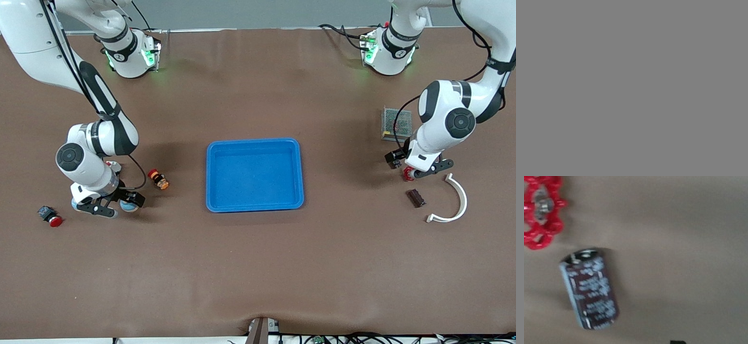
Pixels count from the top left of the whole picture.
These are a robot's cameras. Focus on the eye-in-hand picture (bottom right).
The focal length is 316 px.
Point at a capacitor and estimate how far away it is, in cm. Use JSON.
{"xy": [590, 289], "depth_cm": 19.9}
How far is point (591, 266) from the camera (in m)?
0.197
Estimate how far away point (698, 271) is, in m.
0.214
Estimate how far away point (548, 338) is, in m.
0.243
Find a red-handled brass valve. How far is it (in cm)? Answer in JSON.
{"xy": [531, 204], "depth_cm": 16.5}
